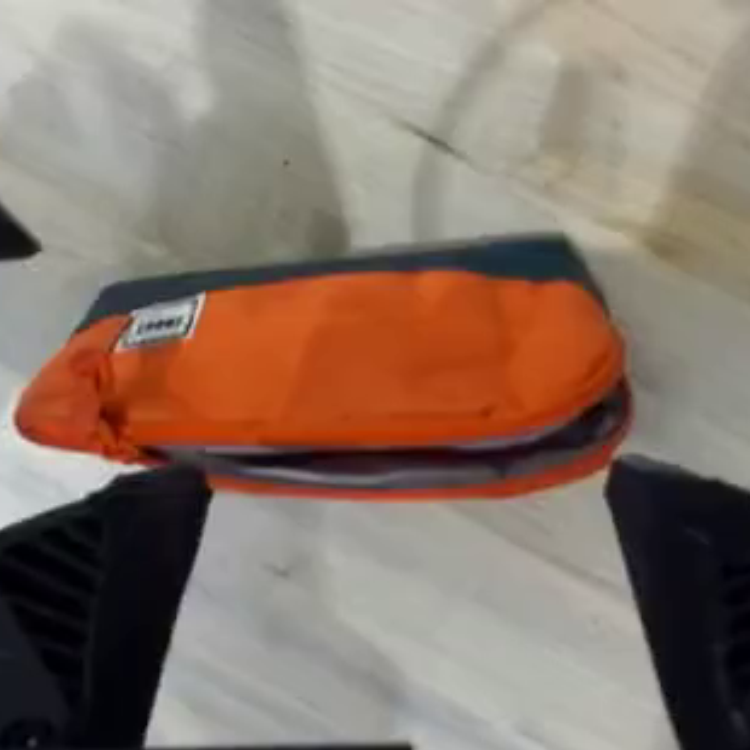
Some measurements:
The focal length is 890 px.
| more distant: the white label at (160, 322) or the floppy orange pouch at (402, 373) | the white label |
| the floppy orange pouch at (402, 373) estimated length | 21.3 cm |
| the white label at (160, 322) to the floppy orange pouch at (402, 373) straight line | 10.7 cm |
